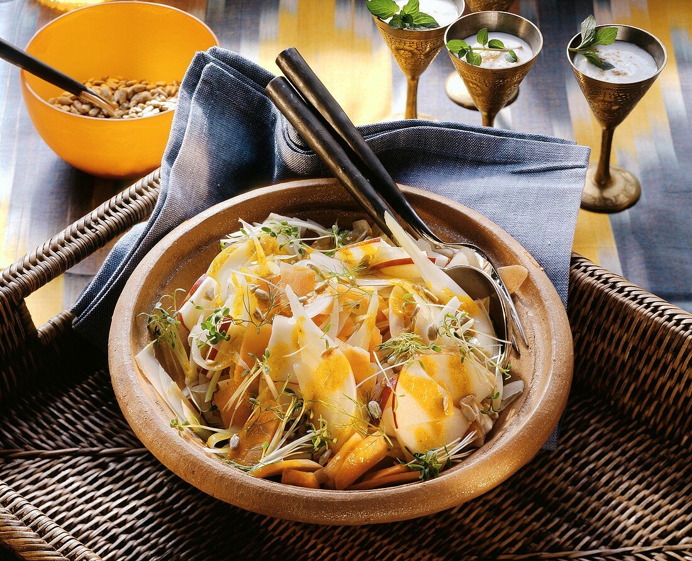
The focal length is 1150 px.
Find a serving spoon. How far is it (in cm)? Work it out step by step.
Pixel: (382, 177)
Edges: (278, 56), (527, 344)
Span in the image = √((527 - 278)² + (344 - 56)²) = 381 px
Actual span ≈ 24.8 cm
Depth = focal length × actual span / span in the image = 1150 × 24.8 / 381 = 74.9 cm
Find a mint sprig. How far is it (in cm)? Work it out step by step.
Pixel: (485, 46)
Edges: (447, 47), (516, 53)
Span in the image = √((516 - 447)² + (53 - 47)²) = 69 px
Actual span ≈ 5.1 cm
Depth = focal length × actual span / span in the image = 1150 × 5.1 / 69 = 85.0 cm
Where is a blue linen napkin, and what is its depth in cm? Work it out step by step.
Pixel: (272, 154)
Edges: (161, 172), (584, 172)
Span in the image = 584 - 161 = 423 px
Actual span ≈ 29.7 cm
Depth = focal length × actual span / span in the image = 1150 × 29.7 / 423 = 80.7 cm
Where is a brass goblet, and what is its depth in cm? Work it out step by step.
Pixel: (611, 115)
Edges: (604, 212), (626, 26)
Span in the image = √((626 - 604)² + (212 - 26)²) = 187 px
Actual span ≈ 13.9 cm
Depth = focal length × actual span / span in the image = 1150 × 13.9 / 187 = 85.5 cm
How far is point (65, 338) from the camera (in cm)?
76.8
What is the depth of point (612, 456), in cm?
72.6
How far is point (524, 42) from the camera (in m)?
0.871
